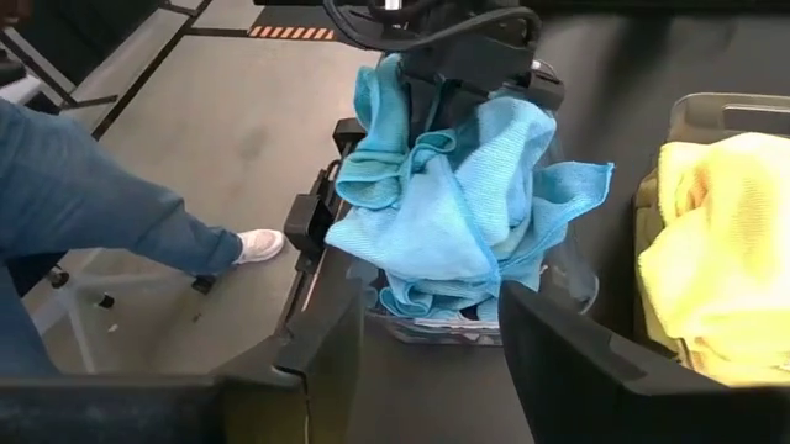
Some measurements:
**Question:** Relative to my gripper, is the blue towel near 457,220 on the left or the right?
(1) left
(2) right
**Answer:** (2) right

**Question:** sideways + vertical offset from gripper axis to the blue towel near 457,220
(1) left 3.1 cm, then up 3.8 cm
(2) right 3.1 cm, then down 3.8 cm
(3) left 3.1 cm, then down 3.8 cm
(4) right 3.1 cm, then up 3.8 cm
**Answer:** (2) right 3.1 cm, then down 3.8 cm

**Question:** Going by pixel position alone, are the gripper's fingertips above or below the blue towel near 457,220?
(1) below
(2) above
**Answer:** (1) below

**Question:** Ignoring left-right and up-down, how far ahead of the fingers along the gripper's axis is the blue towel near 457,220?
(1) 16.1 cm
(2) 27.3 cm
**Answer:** (1) 16.1 cm

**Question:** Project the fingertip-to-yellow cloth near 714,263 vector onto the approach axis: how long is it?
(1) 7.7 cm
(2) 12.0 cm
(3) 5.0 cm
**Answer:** (2) 12.0 cm

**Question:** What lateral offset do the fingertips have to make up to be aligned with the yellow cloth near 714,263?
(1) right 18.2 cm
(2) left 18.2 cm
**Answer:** (1) right 18.2 cm

